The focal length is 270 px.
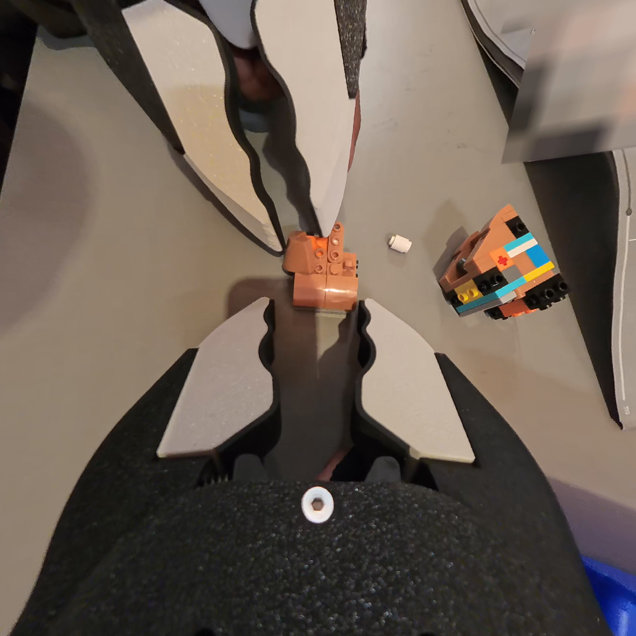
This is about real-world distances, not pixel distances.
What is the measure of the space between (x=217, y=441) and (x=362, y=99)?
214 mm

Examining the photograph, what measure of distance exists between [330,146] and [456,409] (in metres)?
0.105

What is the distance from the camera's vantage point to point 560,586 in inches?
1.74

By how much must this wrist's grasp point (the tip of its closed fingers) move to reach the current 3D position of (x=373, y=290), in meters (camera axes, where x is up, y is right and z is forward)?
(0.007, 0.032, 0.007)

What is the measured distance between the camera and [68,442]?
129 mm

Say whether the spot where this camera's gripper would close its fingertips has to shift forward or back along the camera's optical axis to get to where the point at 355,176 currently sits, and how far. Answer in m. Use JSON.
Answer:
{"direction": "forward", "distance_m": 0.021}

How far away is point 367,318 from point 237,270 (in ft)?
0.267

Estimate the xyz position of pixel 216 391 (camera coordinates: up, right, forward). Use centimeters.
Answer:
(-2.1, -2.9, 7.7)

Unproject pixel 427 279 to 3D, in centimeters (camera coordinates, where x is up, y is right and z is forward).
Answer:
(2.2, 6.3, 15.4)

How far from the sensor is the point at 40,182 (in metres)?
0.155

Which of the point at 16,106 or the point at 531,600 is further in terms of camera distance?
the point at 16,106

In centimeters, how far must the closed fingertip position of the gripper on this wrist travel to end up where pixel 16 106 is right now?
26.5

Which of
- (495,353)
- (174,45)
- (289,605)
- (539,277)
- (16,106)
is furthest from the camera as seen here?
(16,106)

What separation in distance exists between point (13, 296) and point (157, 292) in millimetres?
74

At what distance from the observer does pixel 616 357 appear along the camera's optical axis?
139mm

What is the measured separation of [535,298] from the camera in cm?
12.1

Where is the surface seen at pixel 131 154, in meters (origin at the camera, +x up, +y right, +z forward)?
(0.098, -0.112, 0.161)

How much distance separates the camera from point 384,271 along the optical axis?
15.4cm

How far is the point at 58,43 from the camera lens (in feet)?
0.569

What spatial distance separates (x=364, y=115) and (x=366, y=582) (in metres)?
0.220

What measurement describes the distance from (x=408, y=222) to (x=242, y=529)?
16.3cm

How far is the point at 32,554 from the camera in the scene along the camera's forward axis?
0.120m

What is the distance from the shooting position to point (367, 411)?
7.2 centimetres

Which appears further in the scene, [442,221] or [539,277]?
[442,221]

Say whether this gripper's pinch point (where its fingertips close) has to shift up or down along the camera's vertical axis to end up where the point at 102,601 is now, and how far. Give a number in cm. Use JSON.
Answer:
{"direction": "down", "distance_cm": 5.0}

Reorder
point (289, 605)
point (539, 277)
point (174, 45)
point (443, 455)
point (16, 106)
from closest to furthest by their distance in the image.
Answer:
point (289, 605) < point (443, 455) < point (174, 45) < point (539, 277) < point (16, 106)

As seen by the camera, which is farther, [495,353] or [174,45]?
[495,353]
